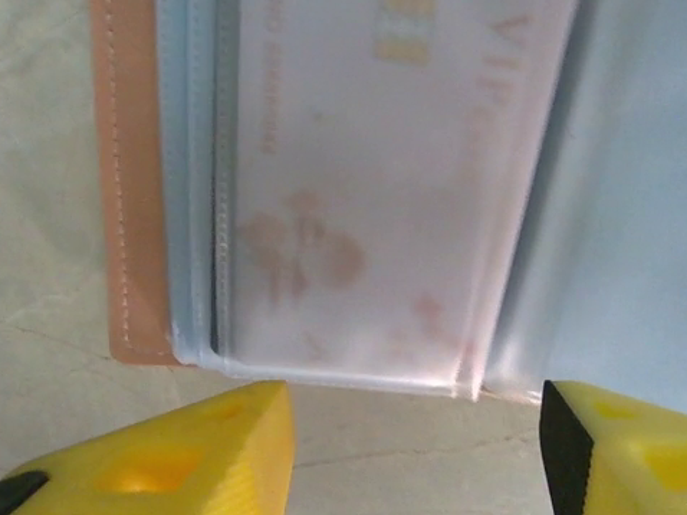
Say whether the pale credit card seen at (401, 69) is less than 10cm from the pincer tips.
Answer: Yes
